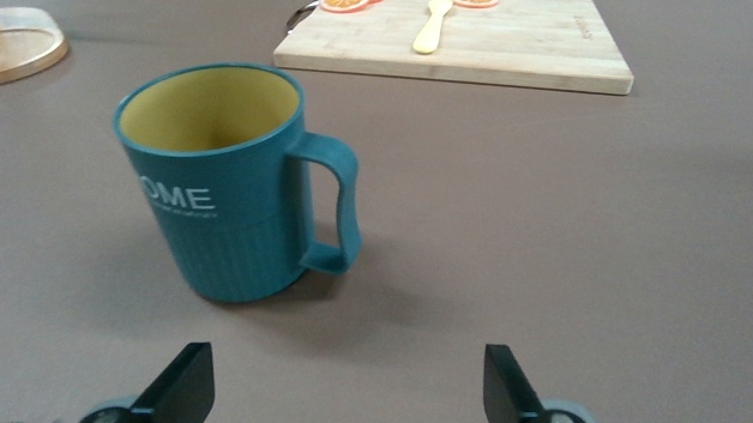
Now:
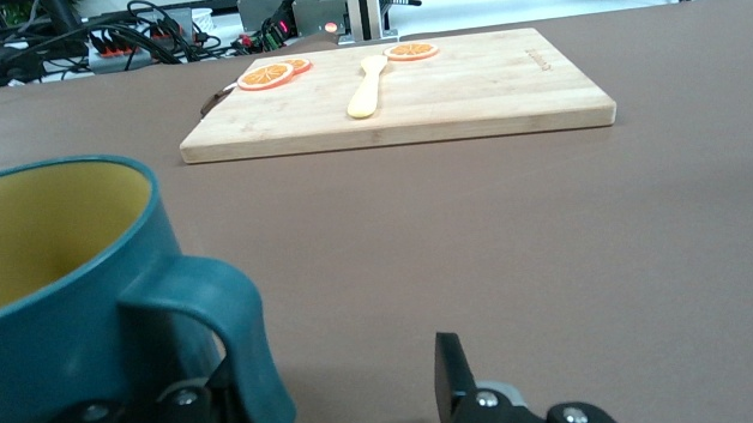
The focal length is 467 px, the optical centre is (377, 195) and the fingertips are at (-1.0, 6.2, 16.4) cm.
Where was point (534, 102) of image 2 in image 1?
[567, 65]
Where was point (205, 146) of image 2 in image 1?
[294, 55]
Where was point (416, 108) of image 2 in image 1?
[469, 53]
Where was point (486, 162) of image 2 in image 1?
[516, 107]
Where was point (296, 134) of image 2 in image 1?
[369, 58]
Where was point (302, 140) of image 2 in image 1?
[373, 64]
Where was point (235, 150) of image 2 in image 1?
[318, 62]
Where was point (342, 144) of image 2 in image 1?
[404, 72]
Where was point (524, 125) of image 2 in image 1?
[554, 82]
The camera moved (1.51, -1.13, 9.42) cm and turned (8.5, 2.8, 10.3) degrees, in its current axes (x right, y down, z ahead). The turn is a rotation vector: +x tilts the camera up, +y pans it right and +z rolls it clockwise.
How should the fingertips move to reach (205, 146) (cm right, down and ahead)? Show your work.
In image 1: (294, 55)
Lens distortion: small
Corrected for the turn = (294, 55) rotated by (-8.5, -2.8, -10.3) degrees = (256, 145)
Parallax in x = 256 - 205 = 51 px
Pixels from centre = 256 - 377 = -121 px
Depth = (focal length × move right - pixels from centre × move ahead) / parallax = (467 × 1.51 - (-121) × 9.42) / 51 = (705.17 - (-1139.82)) / 51 = 1844.99 / 51 = 36.2 cm
Right of the camera = (x - centre x) × depth / focal length = (205 - 377) × 36.2 / 467 = -13.3 cm
Down from the camera = (y - centre y) × depth / focal length = (146 - 195) × 36.2 / 467 = -3.8 cm
Offset = (right, down, depth) - fingertips = (-13.3, -3.8, 36.2) - (-1.0, 6.2, 16.4) = (-12.3, -10.0, 19.8) cm
Between the fingers? no
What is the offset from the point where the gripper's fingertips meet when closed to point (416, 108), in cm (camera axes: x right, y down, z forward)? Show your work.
In image 1: (469, 53)
Lens distortion: small
Corrected for the turn = (469, 53) rotated by (-8.5, -2.8, -10.3) degrees = (423, 115)
Parallax in x = 423 - 416 = 7 px, too small to triangulate
Estimated depth ≈ 36.8 cm
Right of the camera = (x - centre x) × depth / focal length = (416 - 377) × 36.8 / 467 = 3.1 cm
Down from the camera = (y - centre y) × depth / focal length = (108 - 195) × 36.8 / 467 = -6.9 cm
Offset = (right, down, depth) - fingertips = (3.1, -6.9, 36.8) - (-1.0, 6.2, 16.4) = (4.1, -13.1, 20.4) cm
Between the fingers? no
